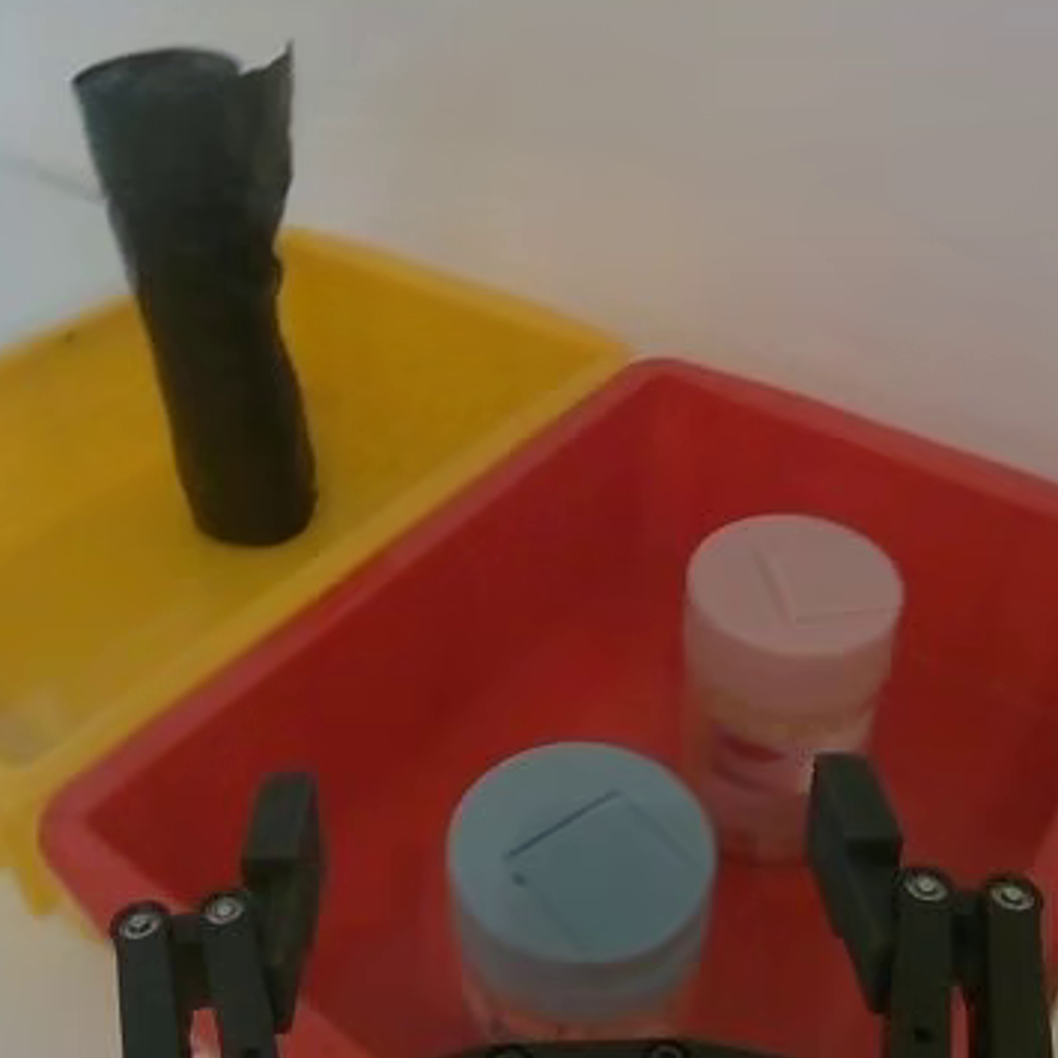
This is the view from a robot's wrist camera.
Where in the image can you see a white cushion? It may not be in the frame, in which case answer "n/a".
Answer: n/a
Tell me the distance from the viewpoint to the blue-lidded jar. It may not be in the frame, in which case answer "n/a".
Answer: Roughly 217 mm from the viewpoint.
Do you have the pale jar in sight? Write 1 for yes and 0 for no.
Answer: 1
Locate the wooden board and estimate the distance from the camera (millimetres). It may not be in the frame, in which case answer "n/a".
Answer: n/a
